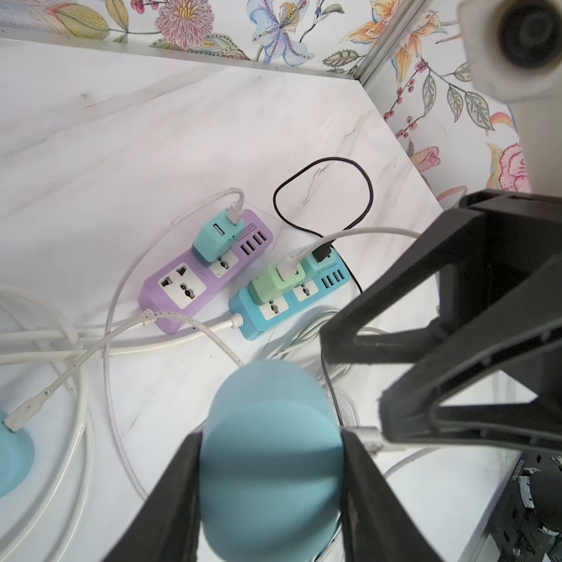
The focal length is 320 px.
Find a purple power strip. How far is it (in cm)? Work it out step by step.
Position in the image: (182, 287)
Endpoints: (190, 249), (221, 290)
Apparent span = sqrt((221 - 190)^2 + (290 - 249)^2) = 51 px
True span ≈ 5.0 cm
Depth = focal length * true span / apparent span = 320 * 5.0 / 51 = 31.4 cm
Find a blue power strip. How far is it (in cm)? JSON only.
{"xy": [263, 317], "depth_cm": 32.2}
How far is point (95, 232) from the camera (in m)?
0.31
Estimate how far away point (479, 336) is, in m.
0.09
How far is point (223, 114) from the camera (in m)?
0.47
